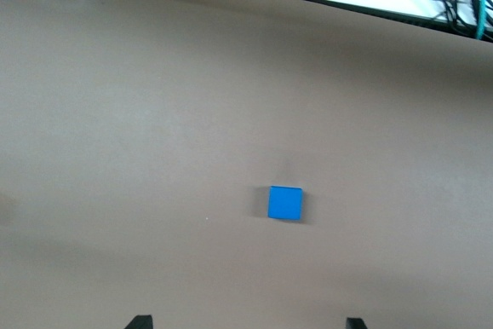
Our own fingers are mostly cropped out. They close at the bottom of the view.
Please estimate the fingertips' distance from the blue block seen at 284,199. Answer in inches. No need to be exact.
Answer:
14
